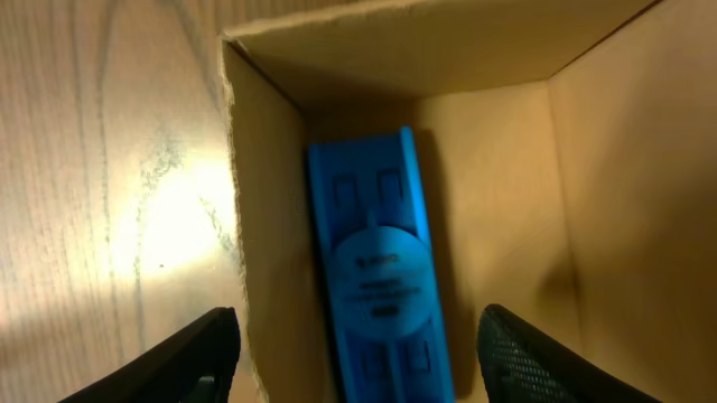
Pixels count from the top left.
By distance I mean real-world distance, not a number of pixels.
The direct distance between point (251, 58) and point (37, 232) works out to 198 millimetres.
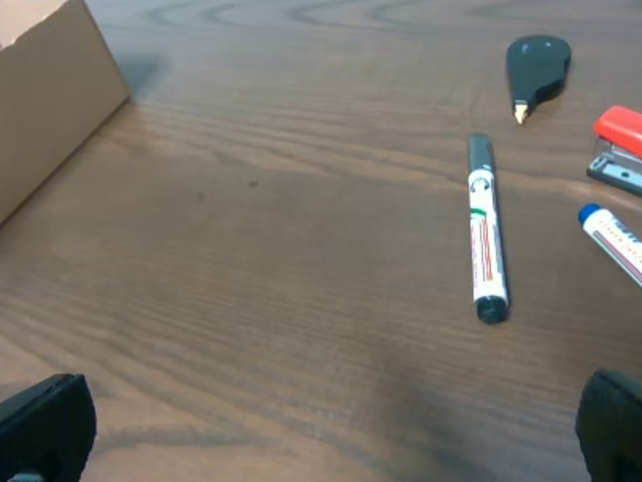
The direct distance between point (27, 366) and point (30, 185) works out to 170 millimetres.
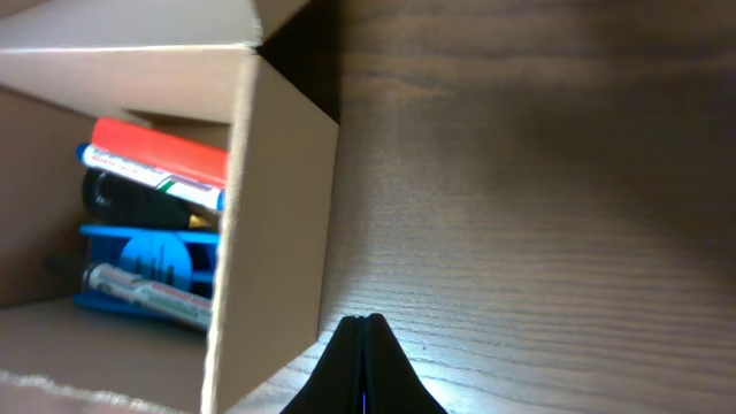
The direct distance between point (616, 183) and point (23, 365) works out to 291 millimetres.
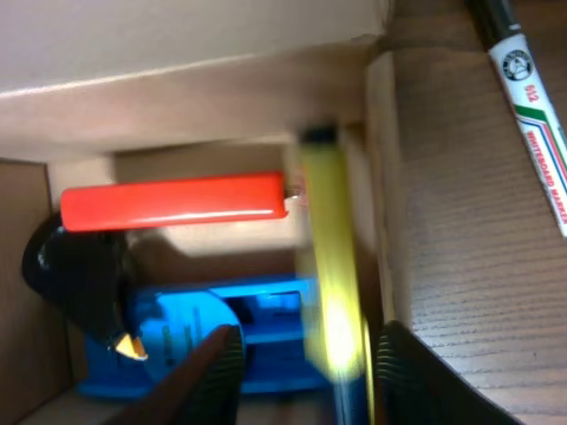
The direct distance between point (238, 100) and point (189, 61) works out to 34 millimetres.
